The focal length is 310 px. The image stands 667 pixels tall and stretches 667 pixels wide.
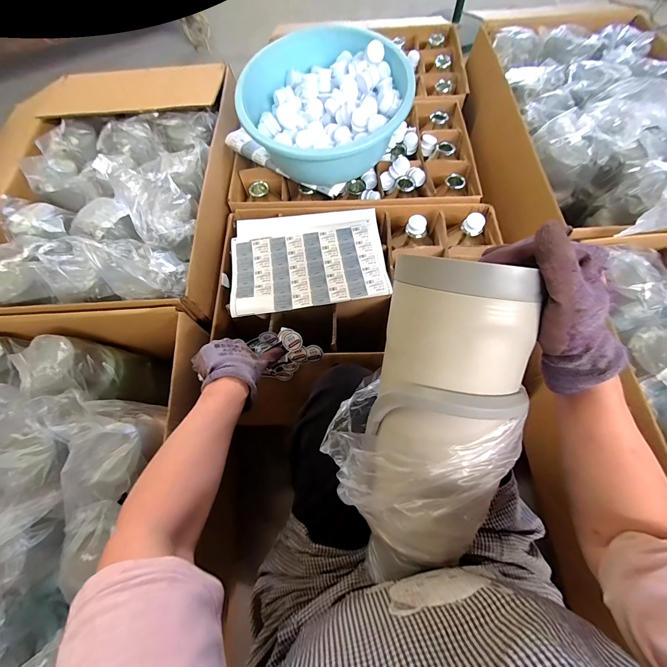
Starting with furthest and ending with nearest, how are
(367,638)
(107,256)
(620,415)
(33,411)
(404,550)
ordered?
(107,256), (33,411), (404,550), (620,415), (367,638)

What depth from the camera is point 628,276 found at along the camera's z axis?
0.546 m

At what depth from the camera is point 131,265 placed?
567 millimetres

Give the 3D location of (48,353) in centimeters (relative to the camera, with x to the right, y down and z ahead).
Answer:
(-47.0, 3.4, 51.6)

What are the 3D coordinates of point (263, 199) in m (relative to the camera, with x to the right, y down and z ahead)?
(-0.171, -0.326, 0.761)

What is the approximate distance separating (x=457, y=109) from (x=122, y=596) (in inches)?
43.07

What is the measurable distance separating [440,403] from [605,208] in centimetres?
71.0

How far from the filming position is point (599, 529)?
0.298 m

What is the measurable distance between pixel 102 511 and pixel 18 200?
721 millimetres

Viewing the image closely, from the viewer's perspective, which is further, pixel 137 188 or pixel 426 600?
pixel 137 188

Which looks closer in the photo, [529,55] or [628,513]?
[628,513]

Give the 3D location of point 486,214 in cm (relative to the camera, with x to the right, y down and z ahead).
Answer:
(34.3, -26.6, 70.0)

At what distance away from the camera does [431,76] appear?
905 millimetres

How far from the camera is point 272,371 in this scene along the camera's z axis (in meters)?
0.578

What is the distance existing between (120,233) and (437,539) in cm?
77.8

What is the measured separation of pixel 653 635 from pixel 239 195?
0.936 meters

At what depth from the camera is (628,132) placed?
66.3cm

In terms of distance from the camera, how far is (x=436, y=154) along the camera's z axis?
0.788 meters

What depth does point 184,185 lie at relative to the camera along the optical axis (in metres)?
0.705

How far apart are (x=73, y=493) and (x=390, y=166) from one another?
85.1 cm

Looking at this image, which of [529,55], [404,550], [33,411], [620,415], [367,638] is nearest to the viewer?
[367,638]

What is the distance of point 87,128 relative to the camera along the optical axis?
2.537ft
